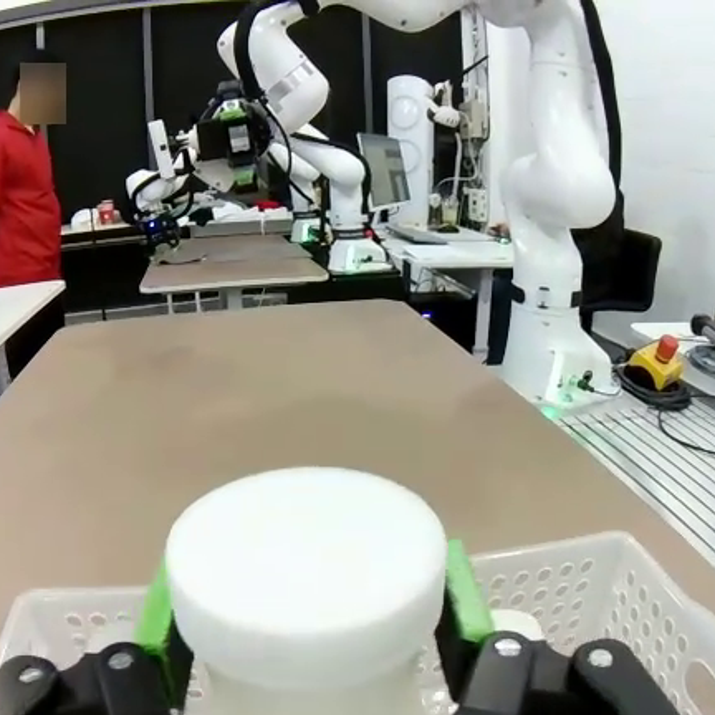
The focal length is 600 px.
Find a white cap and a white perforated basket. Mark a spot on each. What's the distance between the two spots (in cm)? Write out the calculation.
White cap: pixel (307, 571), depth ≈ 10.1 cm
White perforated basket: pixel (590, 588), depth ≈ 26.1 cm
Difference in the image plane ≈ 14.8 cm
Depth difference = 26.1 - 10.1 = 16.0 cm
Distance = √(difference in the image plane² + depth difference²) = √(14.8² + 16.0²) = 21.8 cm
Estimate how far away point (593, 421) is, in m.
0.87
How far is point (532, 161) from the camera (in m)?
0.80
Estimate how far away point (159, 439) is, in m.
0.54
